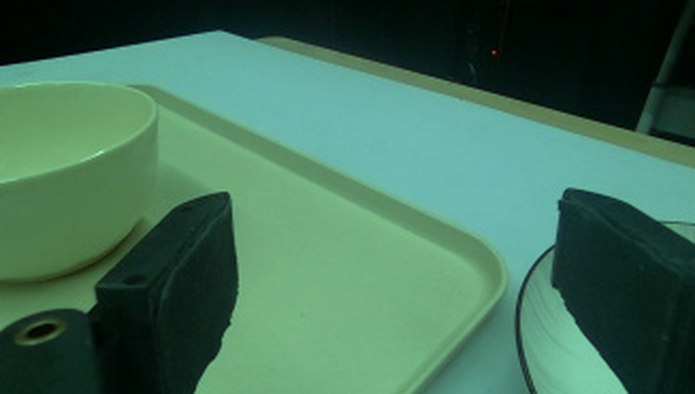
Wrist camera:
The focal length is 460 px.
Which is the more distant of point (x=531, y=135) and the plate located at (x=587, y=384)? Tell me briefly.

Point (x=531, y=135).

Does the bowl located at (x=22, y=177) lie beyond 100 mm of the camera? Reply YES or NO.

YES

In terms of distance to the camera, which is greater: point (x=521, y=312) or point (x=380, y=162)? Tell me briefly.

Probably point (x=380, y=162).

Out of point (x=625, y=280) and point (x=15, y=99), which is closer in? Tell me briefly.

Point (x=625, y=280) is in front.

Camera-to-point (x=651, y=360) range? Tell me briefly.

Around 70 mm.

